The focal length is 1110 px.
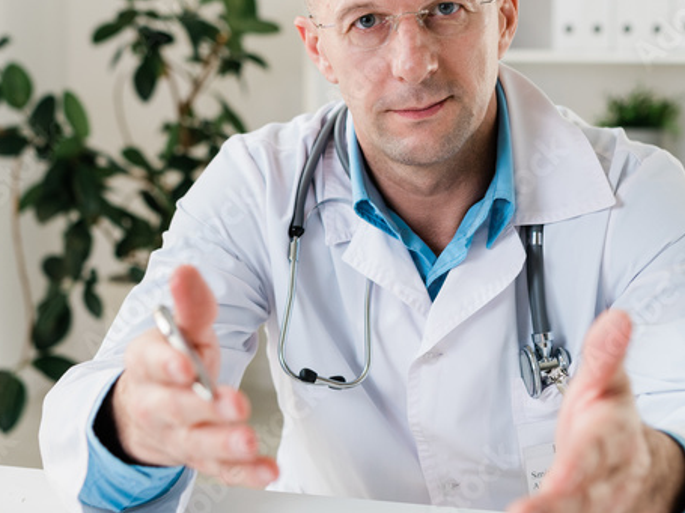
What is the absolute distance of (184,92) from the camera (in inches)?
139

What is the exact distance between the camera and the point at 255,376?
3.64m

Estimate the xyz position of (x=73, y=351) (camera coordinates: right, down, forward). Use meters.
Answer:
(-0.87, 0.31, 3.56)

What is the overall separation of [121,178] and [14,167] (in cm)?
43

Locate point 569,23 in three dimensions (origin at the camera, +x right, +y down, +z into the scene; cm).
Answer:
(59, -61, 293)

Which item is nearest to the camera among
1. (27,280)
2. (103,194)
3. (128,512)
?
(128,512)

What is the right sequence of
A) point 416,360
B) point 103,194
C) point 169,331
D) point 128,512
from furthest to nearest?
point 103,194
point 416,360
point 128,512
point 169,331

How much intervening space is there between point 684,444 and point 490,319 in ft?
1.55

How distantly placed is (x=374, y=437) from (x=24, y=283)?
2.12m

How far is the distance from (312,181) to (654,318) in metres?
0.46

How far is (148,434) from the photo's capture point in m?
0.90

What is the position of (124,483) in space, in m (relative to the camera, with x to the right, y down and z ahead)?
(-0.20, 0.21, 1.01)

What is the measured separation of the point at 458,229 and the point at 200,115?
227cm

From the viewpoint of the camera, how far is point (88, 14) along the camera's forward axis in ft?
11.7

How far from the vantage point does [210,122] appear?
9.92 ft

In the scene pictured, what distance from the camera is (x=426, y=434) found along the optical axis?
137 cm

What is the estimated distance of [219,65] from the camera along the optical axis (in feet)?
10.1

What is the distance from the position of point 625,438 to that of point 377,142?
67 centimetres

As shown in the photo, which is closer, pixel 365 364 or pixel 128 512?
pixel 128 512

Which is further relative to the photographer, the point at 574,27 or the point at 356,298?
the point at 574,27

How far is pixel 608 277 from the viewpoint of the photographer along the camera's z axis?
4.36 ft

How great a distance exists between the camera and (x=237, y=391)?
2.86ft
